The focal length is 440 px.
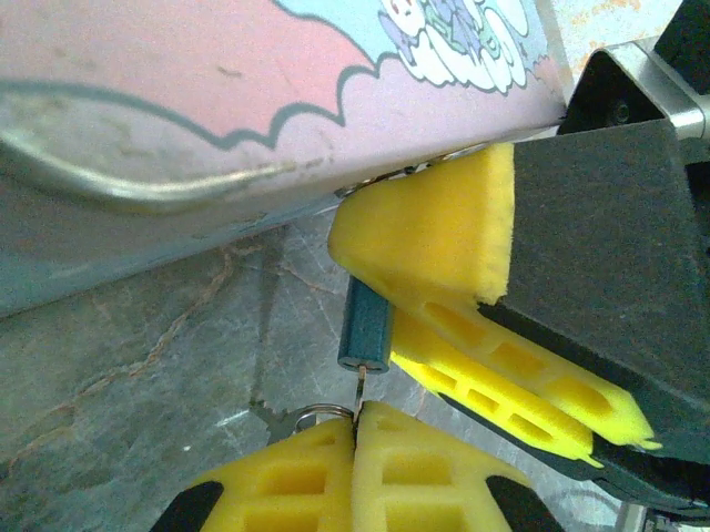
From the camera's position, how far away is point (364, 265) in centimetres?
8.3

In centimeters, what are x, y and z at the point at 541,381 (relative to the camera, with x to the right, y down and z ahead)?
(3.5, 2.1, 7.8)

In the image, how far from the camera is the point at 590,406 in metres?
0.075

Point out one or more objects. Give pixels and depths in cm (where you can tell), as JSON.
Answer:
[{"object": "tin", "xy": [223, 111]}, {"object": "small blue padlock", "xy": [366, 326], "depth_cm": 9.0}, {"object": "key ring", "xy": [323, 409]}]

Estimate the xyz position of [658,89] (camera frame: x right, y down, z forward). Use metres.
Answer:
(0.086, -0.049, 0.120)

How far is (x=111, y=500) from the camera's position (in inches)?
3.57

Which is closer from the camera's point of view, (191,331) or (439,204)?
(439,204)

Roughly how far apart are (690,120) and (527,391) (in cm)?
8.8

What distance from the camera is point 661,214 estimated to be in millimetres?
73

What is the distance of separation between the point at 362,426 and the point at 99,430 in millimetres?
57

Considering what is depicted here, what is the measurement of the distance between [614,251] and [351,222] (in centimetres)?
4.7

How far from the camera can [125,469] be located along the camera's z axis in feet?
0.309

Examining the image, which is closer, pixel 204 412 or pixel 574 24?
pixel 204 412

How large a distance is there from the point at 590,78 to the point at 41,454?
174 mm

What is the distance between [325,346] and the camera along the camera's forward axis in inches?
5.78

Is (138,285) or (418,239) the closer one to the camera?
(418,239)

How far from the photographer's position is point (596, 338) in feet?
0.210

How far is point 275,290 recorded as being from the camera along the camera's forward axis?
0.136 m
